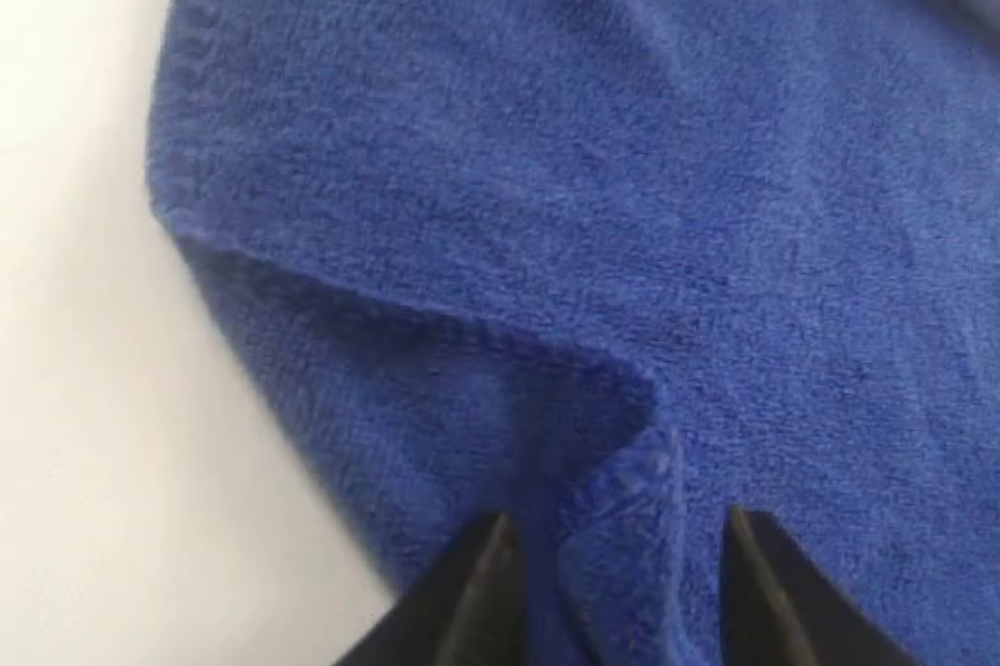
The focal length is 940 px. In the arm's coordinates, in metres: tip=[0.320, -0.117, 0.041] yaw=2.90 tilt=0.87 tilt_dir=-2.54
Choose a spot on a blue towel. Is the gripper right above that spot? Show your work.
Blue towel: pixel (613, 226)
Going straight down, the gripper lands at: (544, 576)
Offset right in the picture ≈ 0.016 m
Offset up in the picture ≈ 0.057 m
Picture right, in the arm's axes = (cos(yaw), sin(yaw)) = (cos(2.90), sin(2.90)) = (-0.971, 0.239)
Picture up, in the arm's axes = (-sin(yaw), cos(yaw)) = (-0.239, -0.971)
Move = offset right × picture right + offset up × picture up = 0.016 × (-0.971, 0.239) + 0.057 × (-0.239, -0.971) = (-0.029, -0.052) m
Goal = tip + move = (0.320, -0.117) + (-0.029, -0.052) = (0.291, -0.169) m
Length of the move = √((-0.029)² + (-0.052)²) = 0.060 m
Lined up (within 0.02 m)? 0.060 ≥ 0.02, so no
